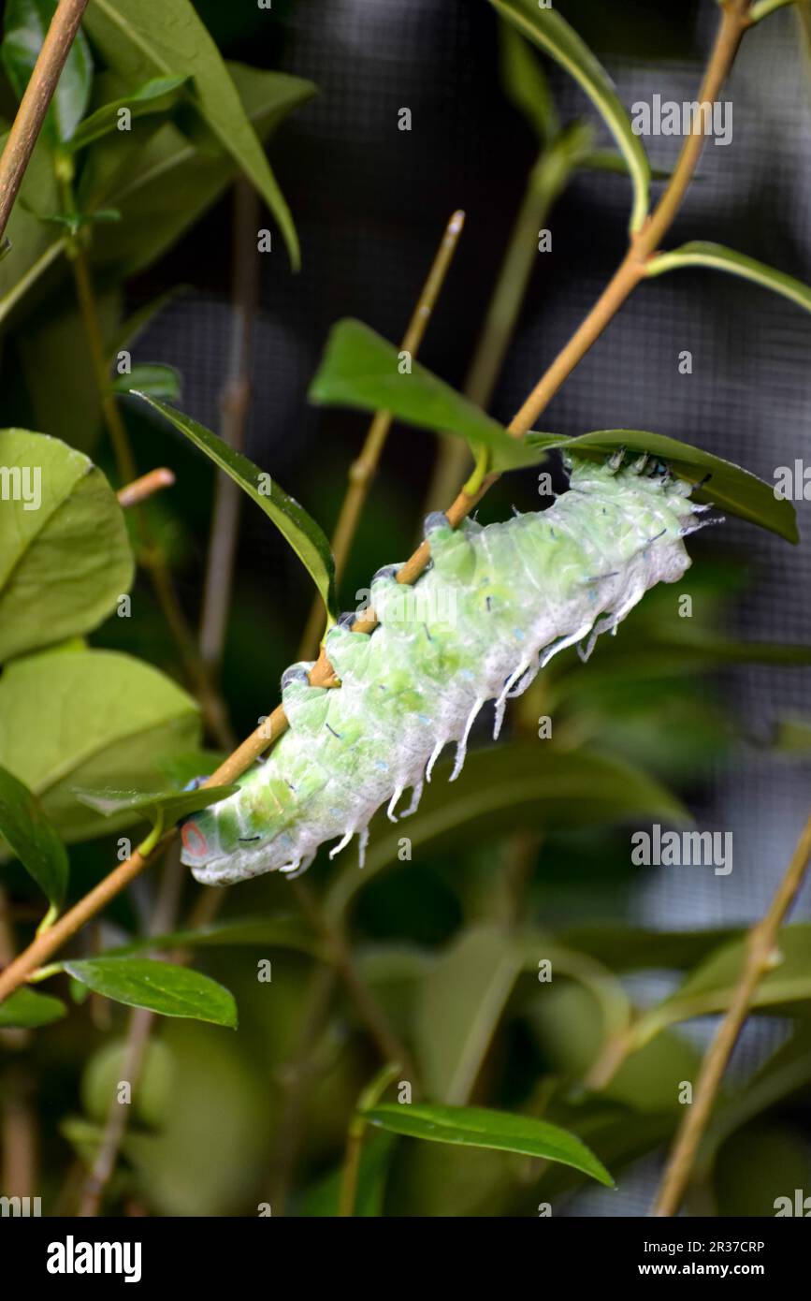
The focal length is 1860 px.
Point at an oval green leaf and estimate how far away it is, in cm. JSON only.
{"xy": [487, 1133], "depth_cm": 26.3}
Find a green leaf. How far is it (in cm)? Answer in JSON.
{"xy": [514, 803], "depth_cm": 37.1}
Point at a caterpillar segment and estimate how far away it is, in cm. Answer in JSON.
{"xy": [443, 661], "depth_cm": 25.8}
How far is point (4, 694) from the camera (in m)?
0.293
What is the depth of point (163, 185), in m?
0.312
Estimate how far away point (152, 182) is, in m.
0.311
